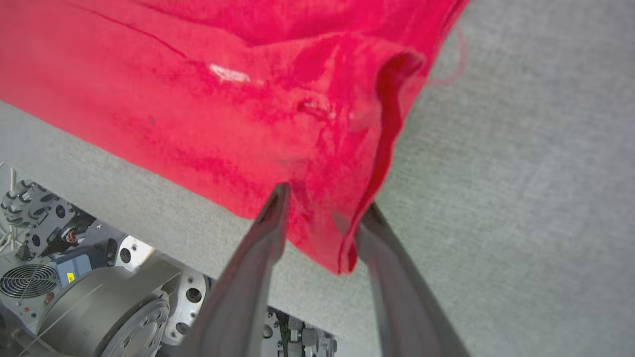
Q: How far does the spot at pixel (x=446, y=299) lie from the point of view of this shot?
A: Approximately 11.8 cm
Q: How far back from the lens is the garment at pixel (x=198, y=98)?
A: Approximately 11.8 cm
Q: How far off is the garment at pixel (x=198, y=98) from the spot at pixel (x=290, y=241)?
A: Approximately 8.4 cm
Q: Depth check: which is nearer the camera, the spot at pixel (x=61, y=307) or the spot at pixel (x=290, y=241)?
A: The spot at pixel (x=290, y=241)
